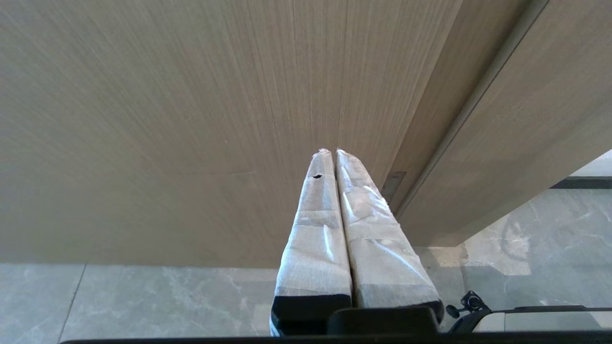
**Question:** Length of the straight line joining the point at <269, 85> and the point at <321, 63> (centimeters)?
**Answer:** About 3.5 centimeters.

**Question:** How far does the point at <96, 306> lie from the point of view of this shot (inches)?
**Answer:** About 26.3 inches.

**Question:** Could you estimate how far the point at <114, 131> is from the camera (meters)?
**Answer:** About 0.233 meters.

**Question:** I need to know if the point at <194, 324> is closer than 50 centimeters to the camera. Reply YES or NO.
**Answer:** NO.

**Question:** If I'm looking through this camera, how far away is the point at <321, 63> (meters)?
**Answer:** About 0.169 meters.

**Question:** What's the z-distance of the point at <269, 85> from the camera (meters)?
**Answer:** About 0.185 meters.

